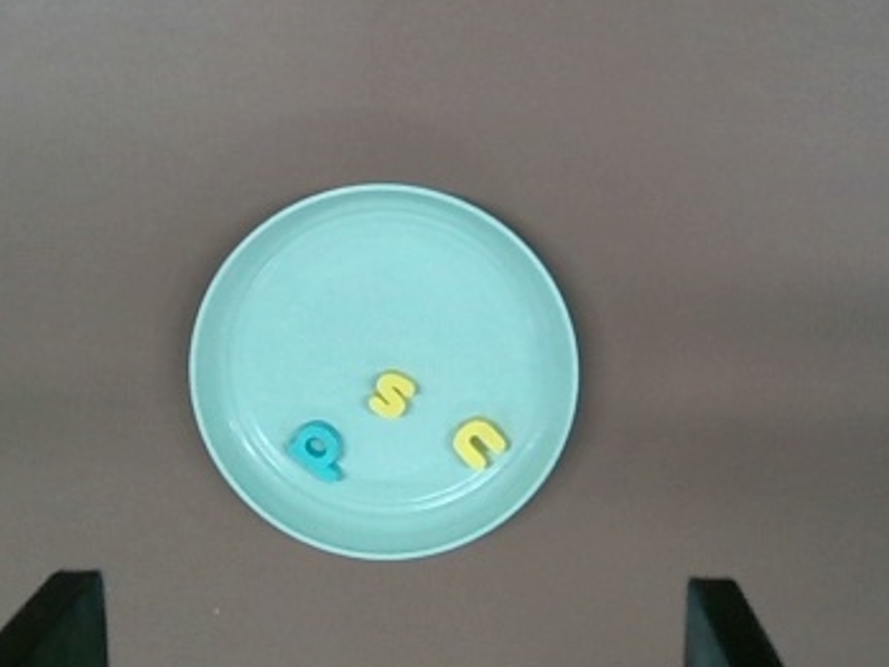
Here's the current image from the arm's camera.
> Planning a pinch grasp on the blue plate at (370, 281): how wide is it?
19.8 cm
